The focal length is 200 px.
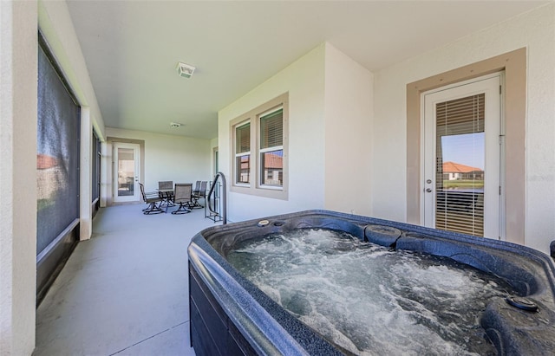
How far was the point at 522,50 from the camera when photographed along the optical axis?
2.03m

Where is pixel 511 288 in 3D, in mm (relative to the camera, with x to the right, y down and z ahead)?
(1285, 610, 1119)

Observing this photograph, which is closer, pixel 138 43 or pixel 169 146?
pixel 138 43

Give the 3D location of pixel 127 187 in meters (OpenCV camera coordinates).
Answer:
(-5.24, 0.33, 7.13)

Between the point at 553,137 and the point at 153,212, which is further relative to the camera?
the point at 153,212

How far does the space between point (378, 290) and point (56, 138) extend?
3.28 m

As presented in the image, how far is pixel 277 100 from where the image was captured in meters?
3.29

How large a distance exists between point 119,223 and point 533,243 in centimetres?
640

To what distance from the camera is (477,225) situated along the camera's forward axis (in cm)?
243

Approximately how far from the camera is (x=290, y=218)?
2.12 m

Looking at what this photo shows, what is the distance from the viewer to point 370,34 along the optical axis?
236 centimetres

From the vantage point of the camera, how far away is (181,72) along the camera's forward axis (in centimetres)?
298

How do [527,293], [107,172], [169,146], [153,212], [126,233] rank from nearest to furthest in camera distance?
1. [527,293]
2. [126,233]
3. [153,212]
4. [107,172]
5. [169,146]

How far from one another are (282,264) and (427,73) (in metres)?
3.06

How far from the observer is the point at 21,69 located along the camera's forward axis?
1015 millimetres

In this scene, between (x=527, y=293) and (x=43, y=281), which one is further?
(x=43, y=281)

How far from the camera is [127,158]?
714 centimetres

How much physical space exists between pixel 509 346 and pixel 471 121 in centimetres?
275

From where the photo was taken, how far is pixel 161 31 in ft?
7.48

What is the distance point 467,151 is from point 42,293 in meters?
4.56

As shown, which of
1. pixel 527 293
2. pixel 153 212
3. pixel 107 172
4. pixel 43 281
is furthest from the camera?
pixel 107 172

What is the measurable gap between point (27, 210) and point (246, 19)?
231 cm

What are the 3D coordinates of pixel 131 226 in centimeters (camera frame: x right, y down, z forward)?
(-294, 98, 409)
